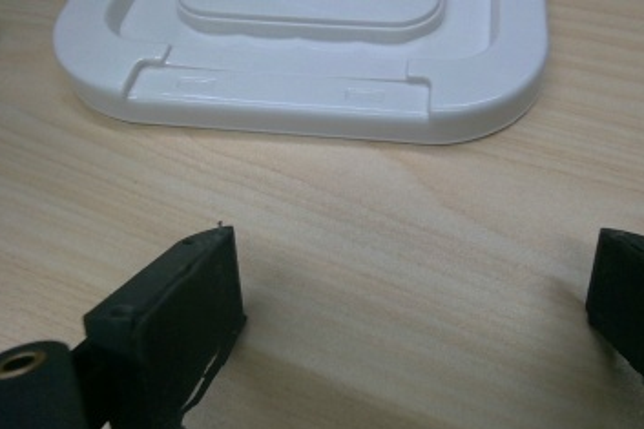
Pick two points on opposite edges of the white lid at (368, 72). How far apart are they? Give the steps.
Real size ≈ 14.7 cm
Opposite edges: (68, 72), (540, 72)
Size in pixels = 540 - 68 = 472 px
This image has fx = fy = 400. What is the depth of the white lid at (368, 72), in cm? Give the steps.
Depth = focal length * real size / size in pixels = 400 * 14.7 / 472 = 12.5 cm
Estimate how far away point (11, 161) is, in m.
0.123
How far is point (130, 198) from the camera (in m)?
0.116
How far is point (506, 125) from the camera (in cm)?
12.5
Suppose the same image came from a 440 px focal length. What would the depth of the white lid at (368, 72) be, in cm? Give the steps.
Depth = focal length * real size / size in pixels = 440 * 14.7 / 472 = 13.7 cm
